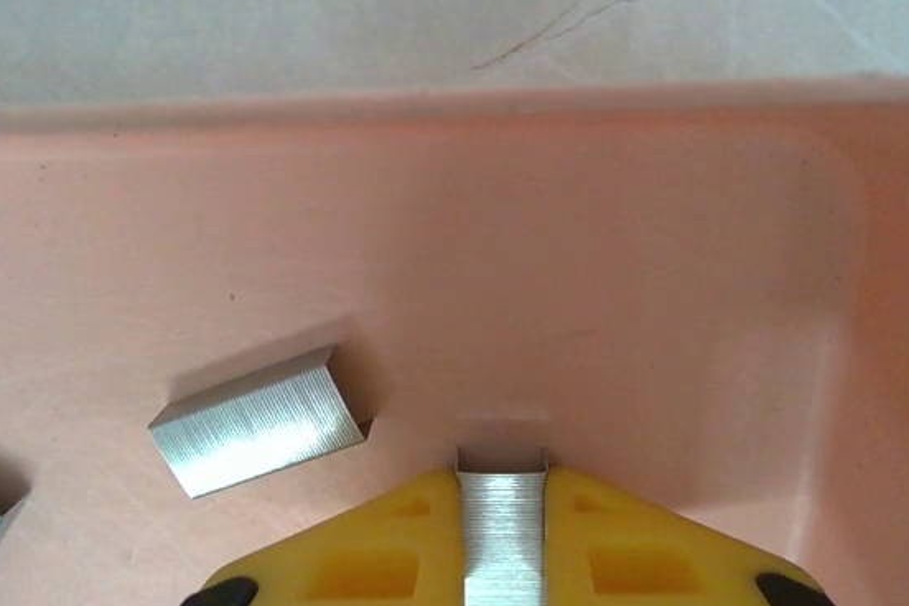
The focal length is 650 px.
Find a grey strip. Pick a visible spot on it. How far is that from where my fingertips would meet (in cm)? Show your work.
Where the fingertips would meet: at (498, 509), depth ≈ 9.3 cm
Grey strip: at (259, 424), depth ≈ 8.4 cm
Ahead = object depth - fingertip depth = 8.4 - 9.3 = -0.9 cm
Right of the fingertips ≈ -3.1 cm
Down from the fingertips ≈ -1.4 cm
Straight-line distance = sqrt(ahead^2 + right^2 + down^2) = sqrt((-0.9)^2 + (-3.1)^2 + (-1.4)^2) = 3.5 cm
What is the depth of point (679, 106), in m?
0.07
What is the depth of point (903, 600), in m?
0.08
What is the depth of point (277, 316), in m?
0.08
